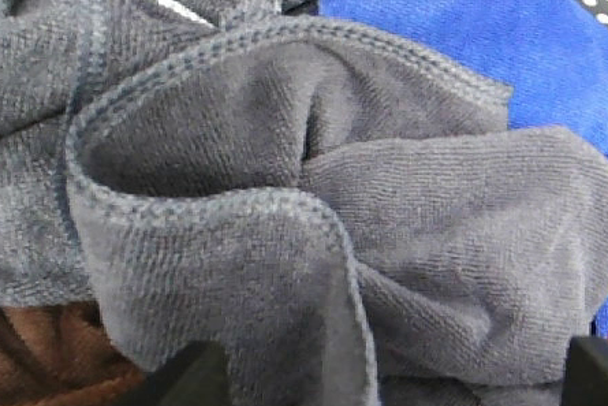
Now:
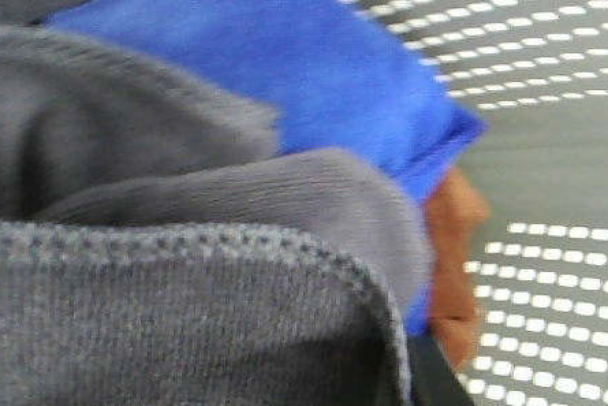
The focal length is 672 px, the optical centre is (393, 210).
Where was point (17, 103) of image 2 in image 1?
[308, 69]
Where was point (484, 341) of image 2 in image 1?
out of view
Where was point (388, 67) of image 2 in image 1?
[600, 56]
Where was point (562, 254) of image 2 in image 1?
out of view
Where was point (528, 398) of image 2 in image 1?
out of view
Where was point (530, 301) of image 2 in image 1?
out of view
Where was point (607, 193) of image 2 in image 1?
out of view
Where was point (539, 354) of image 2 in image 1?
out of view
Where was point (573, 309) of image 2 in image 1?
out of view
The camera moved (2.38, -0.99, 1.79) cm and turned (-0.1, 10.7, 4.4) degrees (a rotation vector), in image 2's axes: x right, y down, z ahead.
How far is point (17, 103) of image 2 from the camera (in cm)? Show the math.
In image 1: (308, 69)
Lens distortion: small
Corrected for the turn = (308, 69) rotated by (0.1, -10.7, -4.4) degrees = (165, 74)
Disparity in x = 165 - 17 = 148 px
Pixels from centre = 165 - 393 = -228 px
Depth = (focal length × move right - pixels from centre × move ahead) / disparity = (672 × 2.38 - (-228) × 1.79) / 148 = (1599.36 - (-408.12)) / 148 = 2007.48 / 148 = 13.6 cm
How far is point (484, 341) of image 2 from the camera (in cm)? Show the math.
In image 1: out of view, so can't triangulate
Estimated depth ≈ 29.5 cm
